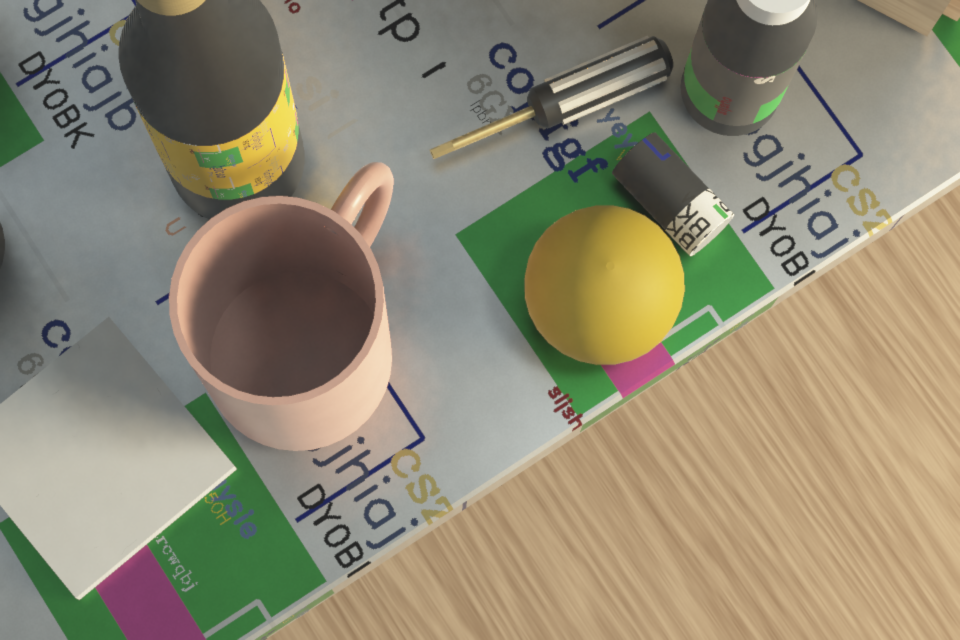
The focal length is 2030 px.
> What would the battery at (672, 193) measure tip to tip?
Tip to tip, the battery at (672, 193) measures about 5 cm.
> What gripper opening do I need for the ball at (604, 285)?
The ball at (604, 285) is approximately 6 cm in width.
